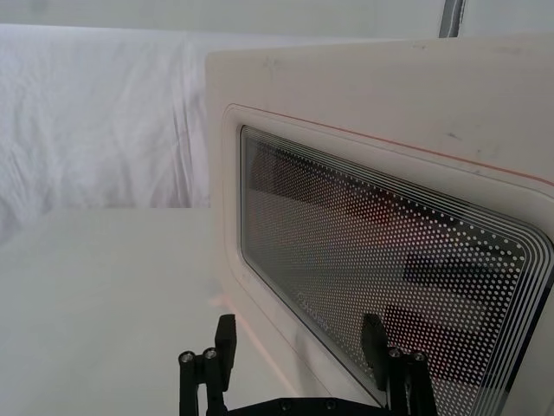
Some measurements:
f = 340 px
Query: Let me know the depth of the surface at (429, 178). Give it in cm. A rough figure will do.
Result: 14
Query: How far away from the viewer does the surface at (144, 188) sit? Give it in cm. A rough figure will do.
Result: 69
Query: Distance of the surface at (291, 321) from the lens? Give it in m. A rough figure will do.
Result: 0.27
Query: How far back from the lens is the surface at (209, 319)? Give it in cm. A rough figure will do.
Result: 36
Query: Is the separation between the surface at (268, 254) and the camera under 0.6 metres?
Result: Yes.
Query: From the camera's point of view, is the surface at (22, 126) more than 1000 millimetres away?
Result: No.
